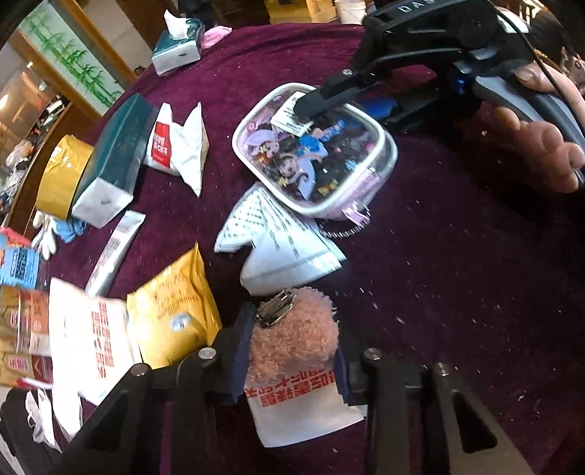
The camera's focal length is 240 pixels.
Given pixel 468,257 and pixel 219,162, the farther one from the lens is pixel 219,162.
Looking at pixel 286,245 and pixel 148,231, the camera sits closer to pixel 286,245.
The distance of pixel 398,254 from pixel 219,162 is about 163 mm.
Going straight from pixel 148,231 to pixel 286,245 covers 137 mm.
